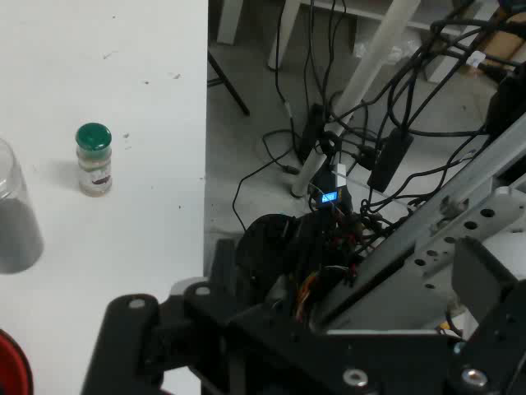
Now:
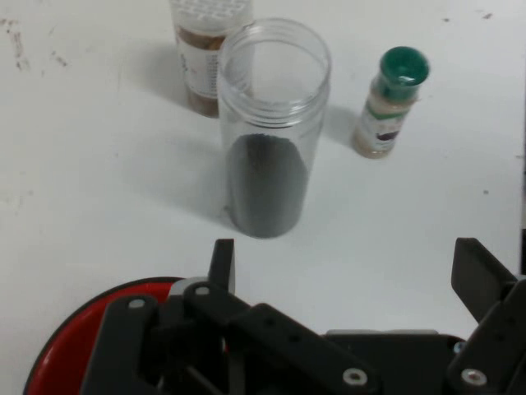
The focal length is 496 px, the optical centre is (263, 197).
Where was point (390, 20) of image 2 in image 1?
[102, 87]
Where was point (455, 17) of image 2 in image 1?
[152, 80]
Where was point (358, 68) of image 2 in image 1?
hidden
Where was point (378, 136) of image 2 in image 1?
[93, 182]
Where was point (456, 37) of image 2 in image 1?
[153, 96]
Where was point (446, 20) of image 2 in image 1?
[146, 83]
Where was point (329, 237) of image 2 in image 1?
[68, 261]
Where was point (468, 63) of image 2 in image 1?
[163, 115]
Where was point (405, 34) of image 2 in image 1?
[115, 98]
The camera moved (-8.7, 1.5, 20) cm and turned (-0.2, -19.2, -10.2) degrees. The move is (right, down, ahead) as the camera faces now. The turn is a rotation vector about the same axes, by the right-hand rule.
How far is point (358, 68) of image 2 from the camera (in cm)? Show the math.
Match in image 1: hidden, so can't triangulate
Depth by eye ≈ 49.9 cm
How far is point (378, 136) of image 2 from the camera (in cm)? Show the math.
Match in image 1: (93, 182)
Lens distortion: small
Corrected for the turn = (93, 182) rotated by (0.2, 19.2, 10.2) degrees = (270, 167)
Disparity in x = 270 - 378 = -108 px
Pixels from centre = 270 - 263 = 7 px
Depth = (focal length · move right - pixels from centre · move ahead) / disparity = (496 · (-8.7) - 7 · 20) / (-108) = (-4315.2 - 140) / (-108) = -4455.2 / (-108) = 41.3 cm
